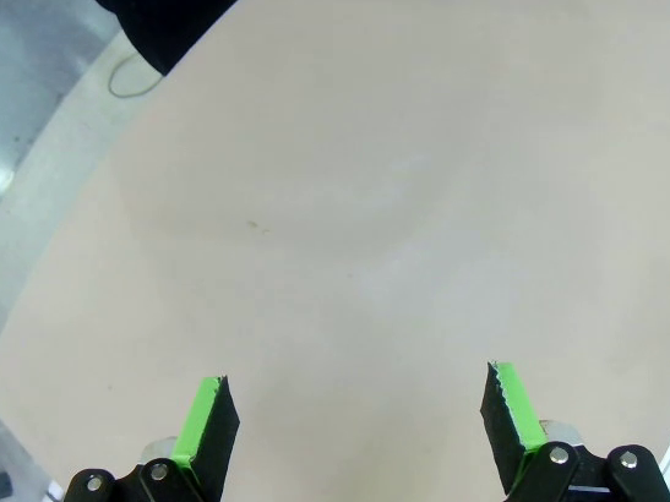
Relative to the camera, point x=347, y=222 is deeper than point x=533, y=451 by 0.273 m.
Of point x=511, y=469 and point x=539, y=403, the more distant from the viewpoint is point x=539, y=403.
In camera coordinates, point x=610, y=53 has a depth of 0.379 m.
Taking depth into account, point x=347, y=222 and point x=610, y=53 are 0.342 m apart.
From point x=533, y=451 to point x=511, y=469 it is 0.011 m.
